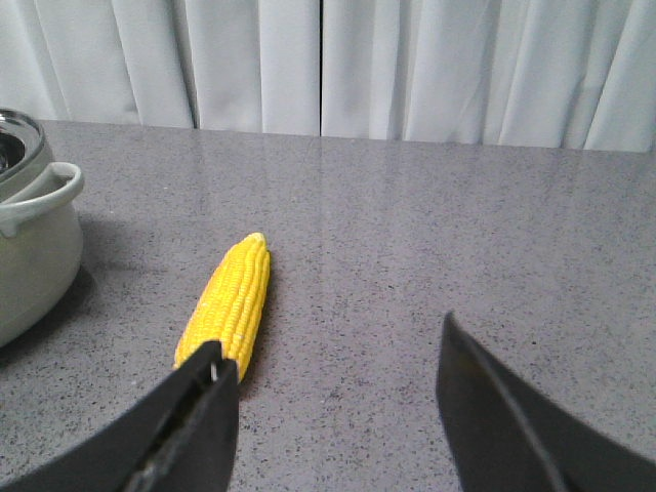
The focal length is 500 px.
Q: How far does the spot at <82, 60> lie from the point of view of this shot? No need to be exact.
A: 30 in
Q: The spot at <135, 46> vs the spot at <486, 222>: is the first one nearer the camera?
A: no
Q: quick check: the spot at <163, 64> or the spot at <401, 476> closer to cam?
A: the spot at <401, 476>
